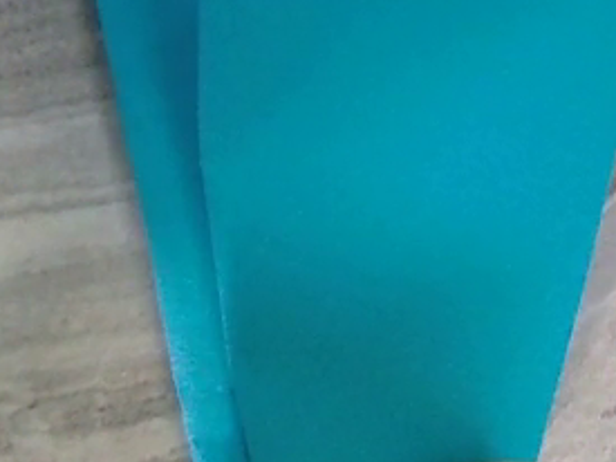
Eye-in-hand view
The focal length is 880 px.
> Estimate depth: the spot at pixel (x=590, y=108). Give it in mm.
91 mm
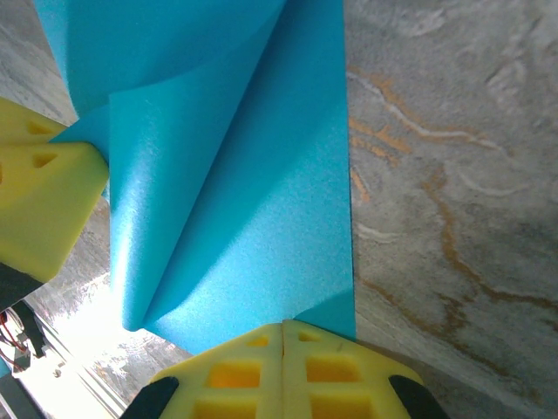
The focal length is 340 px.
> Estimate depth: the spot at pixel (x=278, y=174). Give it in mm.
72 mm
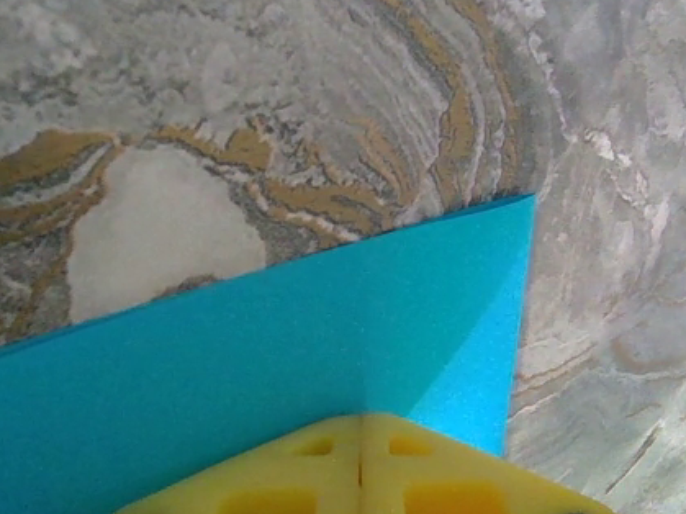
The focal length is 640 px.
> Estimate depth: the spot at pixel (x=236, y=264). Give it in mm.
72 mm
